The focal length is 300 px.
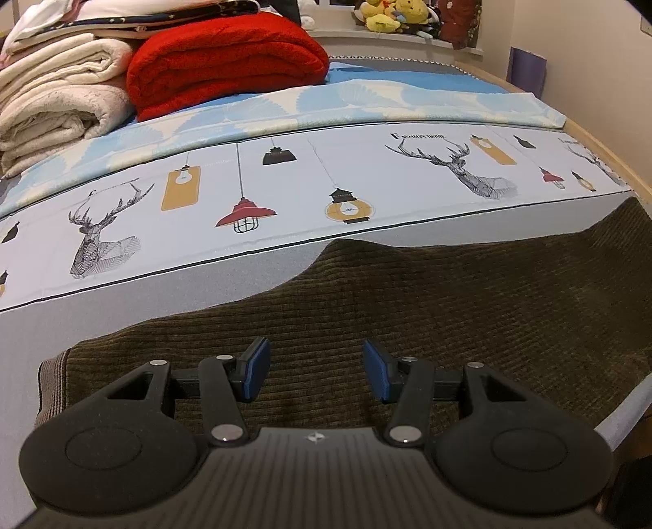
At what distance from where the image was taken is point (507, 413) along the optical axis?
0.198 ft

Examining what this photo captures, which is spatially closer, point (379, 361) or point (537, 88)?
point (379, 361)

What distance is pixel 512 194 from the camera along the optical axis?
43.7 centimetres

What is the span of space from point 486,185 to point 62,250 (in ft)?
2.358

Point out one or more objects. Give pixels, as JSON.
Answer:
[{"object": "bed", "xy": [171, 309]}]

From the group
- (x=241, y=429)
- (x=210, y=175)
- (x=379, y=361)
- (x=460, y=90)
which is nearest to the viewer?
(x=241, y=429)

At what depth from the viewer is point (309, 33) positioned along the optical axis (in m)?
1.025

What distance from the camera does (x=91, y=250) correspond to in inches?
14.17

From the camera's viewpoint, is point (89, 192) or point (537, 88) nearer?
point (89, 192)

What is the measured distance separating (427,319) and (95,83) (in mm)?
999

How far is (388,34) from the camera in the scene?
3.481 feet

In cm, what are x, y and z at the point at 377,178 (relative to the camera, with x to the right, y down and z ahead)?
(9.2, -14.7, 45.4)

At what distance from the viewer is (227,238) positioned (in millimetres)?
366

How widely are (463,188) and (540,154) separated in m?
0.373

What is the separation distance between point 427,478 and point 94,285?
16.29 inches

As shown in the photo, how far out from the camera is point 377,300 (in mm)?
273

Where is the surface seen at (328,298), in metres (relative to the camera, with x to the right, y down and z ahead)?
(0.009, 0.024, 0.271)

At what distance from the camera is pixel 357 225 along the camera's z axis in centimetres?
37.9
